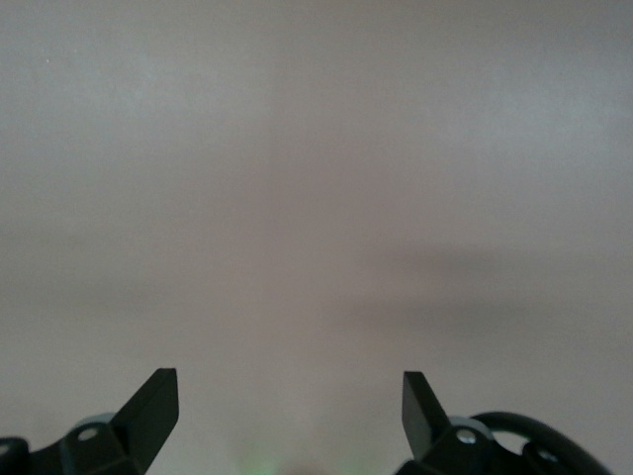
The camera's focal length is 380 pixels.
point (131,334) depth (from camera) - 57.0 centimeters
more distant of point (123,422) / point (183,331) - Point (183,331)
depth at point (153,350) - 57.6 centimeters
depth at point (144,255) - 54.7 centimeters
